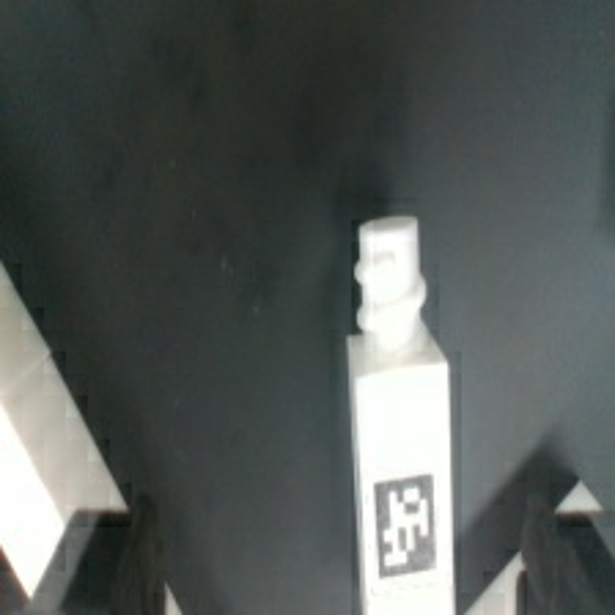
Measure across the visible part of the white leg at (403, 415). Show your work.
Actual size ≈ 3.2 cm
Opposite edges: (353, 417), (449, 415)
Size in pixels = √((449 − 353)² + (417 − 415)²) = 96 px
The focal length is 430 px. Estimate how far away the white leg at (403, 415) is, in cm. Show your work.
Depth = focal length × actual size / size in pixels = 430 × 3.2 / 96 = 14.3 cm
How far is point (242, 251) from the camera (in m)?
0.165
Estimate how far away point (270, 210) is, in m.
0.163
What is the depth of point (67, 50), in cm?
15.5
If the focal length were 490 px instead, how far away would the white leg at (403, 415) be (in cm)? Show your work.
Depth = focal length × actual size / size in pixels = 490 × 3.2 / 96 = 16.3 cm
